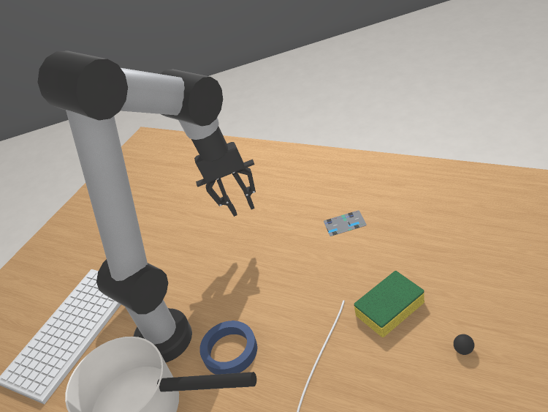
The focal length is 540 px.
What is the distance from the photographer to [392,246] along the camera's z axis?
1.14 metres

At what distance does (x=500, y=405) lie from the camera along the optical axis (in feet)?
2.78

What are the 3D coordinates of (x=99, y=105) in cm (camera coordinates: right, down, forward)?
(-24.0, -13.9, 75.3)

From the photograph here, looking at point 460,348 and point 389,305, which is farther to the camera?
point 389,305

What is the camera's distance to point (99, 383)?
39.46 inches

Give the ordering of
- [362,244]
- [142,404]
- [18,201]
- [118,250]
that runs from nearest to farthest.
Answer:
[118,250] → [142,404] → [362,244] → [18,201]

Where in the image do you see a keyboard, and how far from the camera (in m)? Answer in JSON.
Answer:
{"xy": [60, 342], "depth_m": 1.103}

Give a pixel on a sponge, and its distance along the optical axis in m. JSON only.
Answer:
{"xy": [389, 303], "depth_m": 0.988}

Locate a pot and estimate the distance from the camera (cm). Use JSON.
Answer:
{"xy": [131, 384], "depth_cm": 100.9}

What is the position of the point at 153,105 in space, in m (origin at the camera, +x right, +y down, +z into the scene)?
(-0.189, -0.157, 0.856)

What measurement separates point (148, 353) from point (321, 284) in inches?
14.22

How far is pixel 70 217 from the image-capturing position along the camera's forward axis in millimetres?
1438

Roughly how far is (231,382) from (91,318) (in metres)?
0.43

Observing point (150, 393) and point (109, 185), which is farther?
point (150, 393)

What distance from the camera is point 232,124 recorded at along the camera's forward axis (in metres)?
2.83

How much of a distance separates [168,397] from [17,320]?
476 mm

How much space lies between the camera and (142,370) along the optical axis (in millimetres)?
1027

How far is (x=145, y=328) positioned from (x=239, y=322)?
0.17 meters

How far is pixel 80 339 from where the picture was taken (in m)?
1.10

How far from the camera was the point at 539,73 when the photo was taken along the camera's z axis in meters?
2.62
